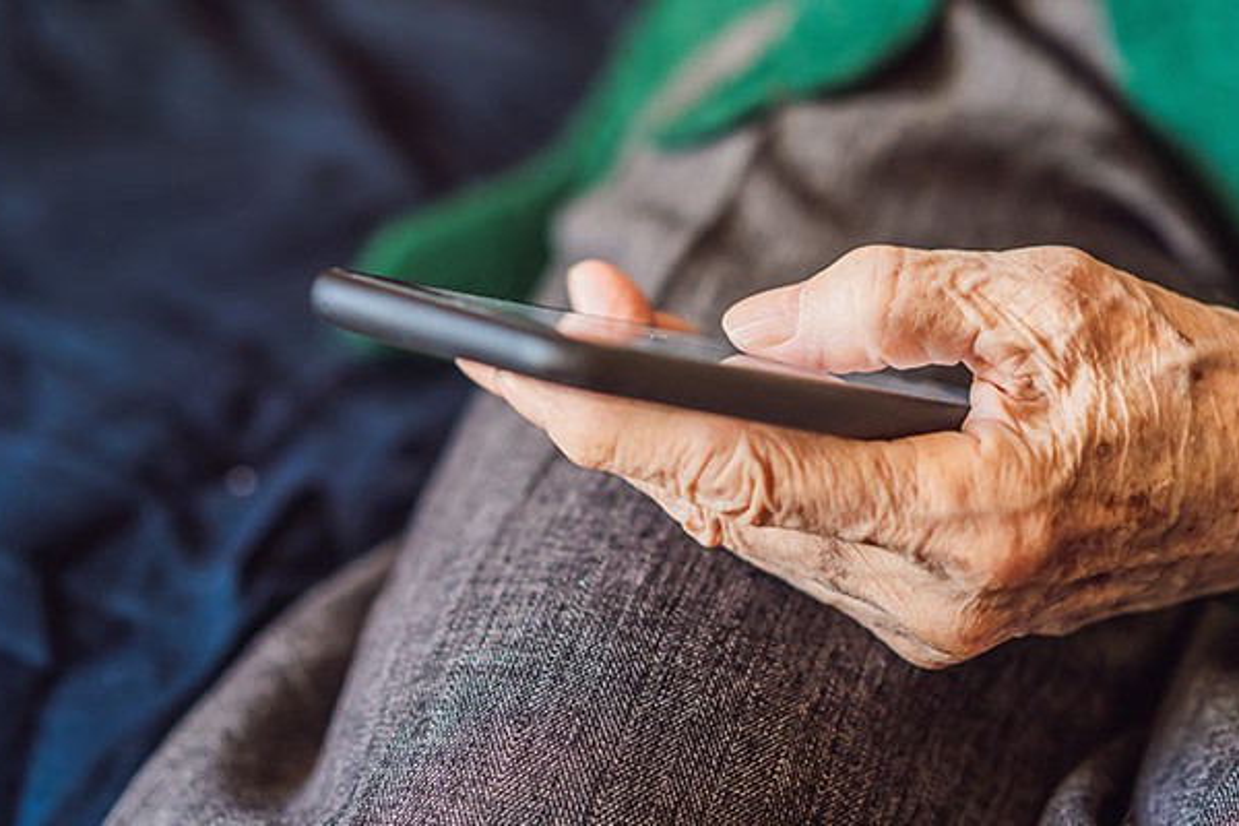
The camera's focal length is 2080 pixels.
Q1. In three-dimensional space, how far apart are the surface at (1066, 312) and the surface at (1124, 653)?
A1. 0.137m

Q2. In three-dimensional space, how far apart are the black smartphone @ (628, 362) and the surface at (1008, 492)?
A2. 0.087m

Q3. How far off is the black smartphone from whoever took this picture?
A3. 0.356m

Q4. Is the surface at (1066, 312) less than 0.3m away from where the picture was taken?
A4. no

Q5. what depth is the surface at (998, 449) at
A5. 0.407m

